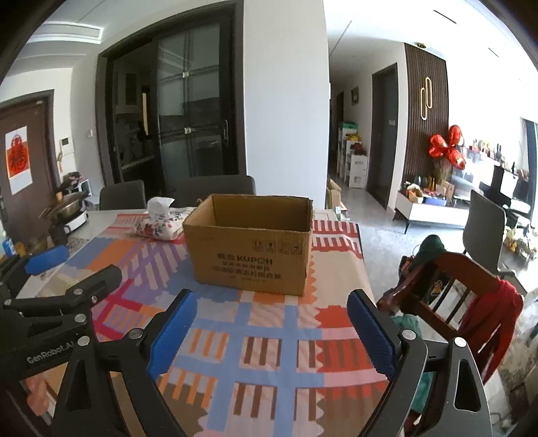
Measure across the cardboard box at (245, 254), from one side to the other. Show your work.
True span ≈ 20.5 cm
Opposite edges: (243, 288), (250, 195)
Span in the image = sqrt((250 - 243)^2 + (288 - 195)^2) = 93 px
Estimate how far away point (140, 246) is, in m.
0.56
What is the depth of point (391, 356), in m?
0.06
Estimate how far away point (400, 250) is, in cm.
176.6
